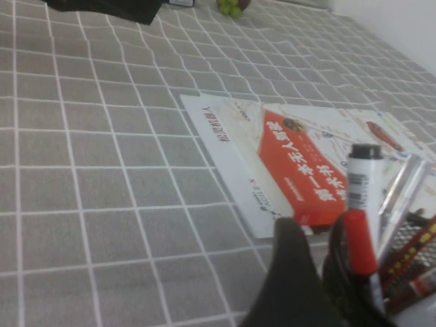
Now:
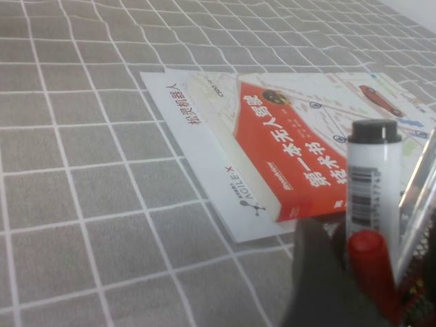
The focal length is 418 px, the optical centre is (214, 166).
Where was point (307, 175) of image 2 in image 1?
[316, 191]
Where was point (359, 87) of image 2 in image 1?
[366, 122]
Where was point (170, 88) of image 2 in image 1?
[204, 110]
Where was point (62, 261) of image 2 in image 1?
[122, 236]
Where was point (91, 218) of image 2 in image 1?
[143, 207]
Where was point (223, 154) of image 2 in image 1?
[247, 168]
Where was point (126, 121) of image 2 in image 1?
[168, 134]
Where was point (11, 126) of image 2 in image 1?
[79, 130]
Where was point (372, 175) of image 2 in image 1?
[362, 180]
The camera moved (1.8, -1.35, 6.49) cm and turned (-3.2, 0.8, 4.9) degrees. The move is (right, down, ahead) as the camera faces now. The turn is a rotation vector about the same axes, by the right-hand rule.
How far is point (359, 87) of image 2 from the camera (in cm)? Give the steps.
In image 1: (366, 122)
Lens distortion: small
With the camera's turn undone = (366, 122) rotated by (3.2, -0.8, -4.9) degrees = (355, 86)
Disparity in x = 355 - 359 = -4 px, too small to triangulate
Depth ≈ 44.8 cm
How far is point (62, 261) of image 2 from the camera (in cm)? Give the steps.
In image 1: (122, 236)
Lens distortion: small
With the camera's turn undone = (122, 236) rotated by (3.2, -0.8, -4.9) degrees = (122, 220)
Disparity in x = 122 - 62 = 60 px
Pixels from centre = 122 - 214 = -92 px
Depth = (focal length × move right - pixels from centre × move ahead) / disparity = (418 × 1.8 - (-92) × 6.49) / 60 = (752.4 - (-597.08)) / 60 = 1349.48 / 60 = 22.5 cm
